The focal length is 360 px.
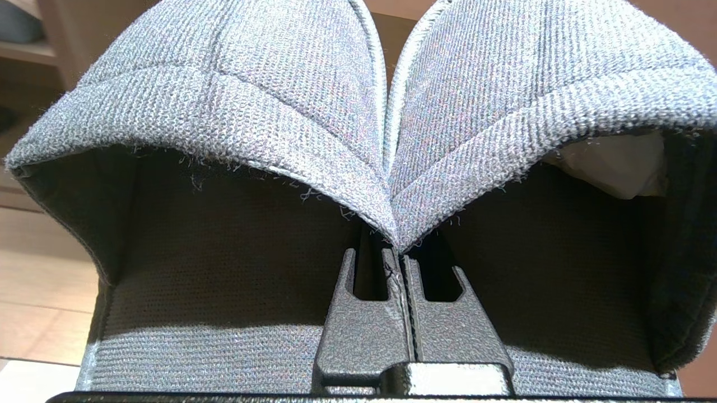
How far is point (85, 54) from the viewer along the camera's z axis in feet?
2.313
